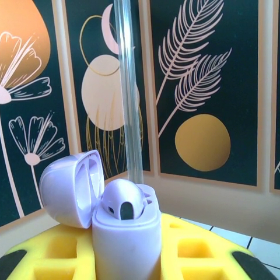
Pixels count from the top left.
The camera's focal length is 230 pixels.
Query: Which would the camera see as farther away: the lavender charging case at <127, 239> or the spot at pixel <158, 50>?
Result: spot at pixel <158, 50>
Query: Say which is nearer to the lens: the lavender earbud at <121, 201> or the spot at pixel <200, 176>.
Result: lavender earbud at <121, 201>
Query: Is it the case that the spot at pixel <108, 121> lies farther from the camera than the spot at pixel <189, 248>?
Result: yep
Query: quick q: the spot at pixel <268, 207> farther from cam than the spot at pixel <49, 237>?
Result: yep
